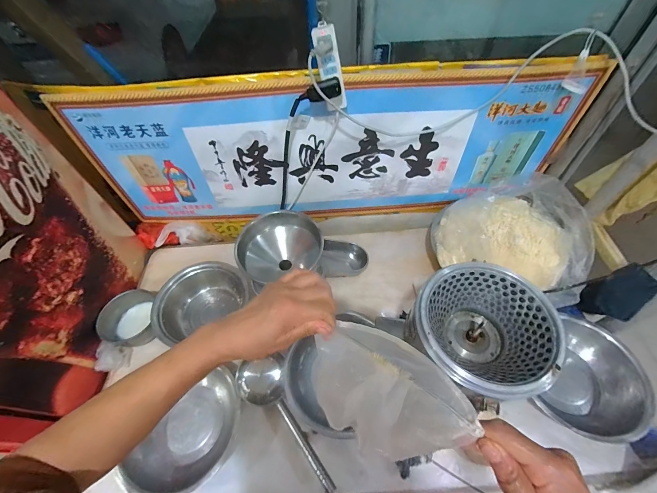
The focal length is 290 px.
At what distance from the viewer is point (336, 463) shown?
0.759 metres

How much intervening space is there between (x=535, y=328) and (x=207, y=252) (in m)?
1.066

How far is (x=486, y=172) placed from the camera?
1.002m

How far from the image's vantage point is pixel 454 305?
0.599 metres

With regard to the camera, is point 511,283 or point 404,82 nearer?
point 511,283

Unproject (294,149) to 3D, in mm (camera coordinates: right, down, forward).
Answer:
(-105, -300, 911)

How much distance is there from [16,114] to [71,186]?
7.68 inches

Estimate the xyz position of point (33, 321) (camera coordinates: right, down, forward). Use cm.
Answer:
(-71.8, 18.3, 71.5)

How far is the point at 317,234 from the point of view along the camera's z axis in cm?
83.0

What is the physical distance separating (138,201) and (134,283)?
29.5cm

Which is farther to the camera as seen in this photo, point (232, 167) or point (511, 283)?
point (232, 167)

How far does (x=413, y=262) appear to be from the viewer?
1061 millimetres

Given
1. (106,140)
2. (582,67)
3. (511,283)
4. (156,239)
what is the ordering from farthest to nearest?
(156,239), (106,140), (582,67), (511,283)

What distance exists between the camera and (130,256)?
1067mm

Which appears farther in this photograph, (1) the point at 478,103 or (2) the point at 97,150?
(2) the point at 97,150

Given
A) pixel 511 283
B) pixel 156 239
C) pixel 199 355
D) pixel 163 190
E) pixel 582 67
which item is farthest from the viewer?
pixel 156 239

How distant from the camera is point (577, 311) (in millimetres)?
938

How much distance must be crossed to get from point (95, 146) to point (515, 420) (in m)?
1.417

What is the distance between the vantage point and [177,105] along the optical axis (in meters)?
0.793

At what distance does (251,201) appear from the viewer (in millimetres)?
1064

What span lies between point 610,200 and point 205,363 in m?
1.140

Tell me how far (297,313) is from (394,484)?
0.675 m

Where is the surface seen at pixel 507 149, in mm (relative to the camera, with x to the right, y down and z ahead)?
(571, -308, 937)
